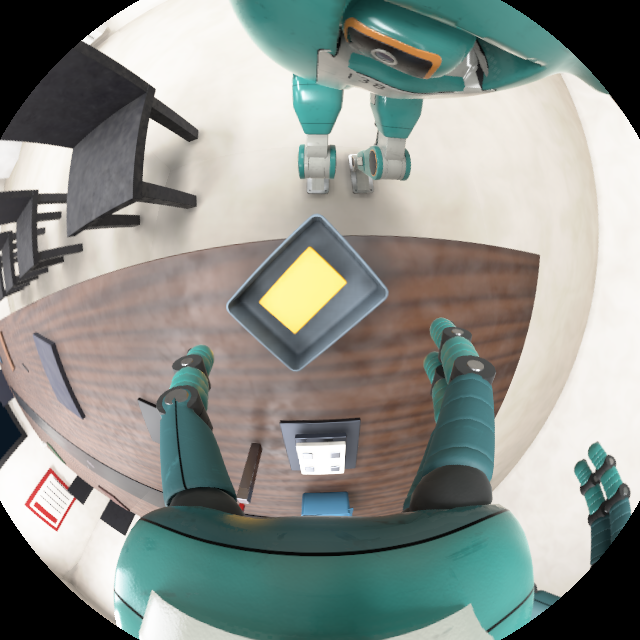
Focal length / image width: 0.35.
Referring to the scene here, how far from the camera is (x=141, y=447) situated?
16.87 inches

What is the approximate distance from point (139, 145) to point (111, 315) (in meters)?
0.62

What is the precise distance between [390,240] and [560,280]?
1.99 meters

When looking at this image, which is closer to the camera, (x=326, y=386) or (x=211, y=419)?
(x=326, y=386)

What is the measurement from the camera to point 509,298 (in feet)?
0.92

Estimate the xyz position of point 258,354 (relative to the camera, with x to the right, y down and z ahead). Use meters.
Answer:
(-0.089, 0.050, 0.310)

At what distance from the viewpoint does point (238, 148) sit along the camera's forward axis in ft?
2.62

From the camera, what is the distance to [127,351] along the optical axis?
0.31m

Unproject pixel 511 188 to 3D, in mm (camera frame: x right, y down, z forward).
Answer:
(1164, -799, 813)

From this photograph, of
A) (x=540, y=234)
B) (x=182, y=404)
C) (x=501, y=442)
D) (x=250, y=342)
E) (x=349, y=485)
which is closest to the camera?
(x=182, y=404)

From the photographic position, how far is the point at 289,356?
0.28m

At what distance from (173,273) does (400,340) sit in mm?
343

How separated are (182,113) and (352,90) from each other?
0.94 metres

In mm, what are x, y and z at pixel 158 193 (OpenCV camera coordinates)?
(-617, -483, 590)

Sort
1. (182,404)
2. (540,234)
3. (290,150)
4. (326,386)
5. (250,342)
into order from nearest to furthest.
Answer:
(182,404)
(250,342)
(326,386)
(290,150)
(540,234)

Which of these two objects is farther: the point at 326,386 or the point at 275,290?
the point at 326,386

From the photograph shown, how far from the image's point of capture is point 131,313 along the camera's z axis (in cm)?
28.7

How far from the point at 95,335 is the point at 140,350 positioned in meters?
0.16

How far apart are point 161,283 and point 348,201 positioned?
878 millimetres

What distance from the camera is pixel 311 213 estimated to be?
925mm

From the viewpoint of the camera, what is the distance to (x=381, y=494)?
0.47 metres

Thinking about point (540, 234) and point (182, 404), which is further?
point (540, 234)

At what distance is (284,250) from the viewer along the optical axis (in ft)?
0.84
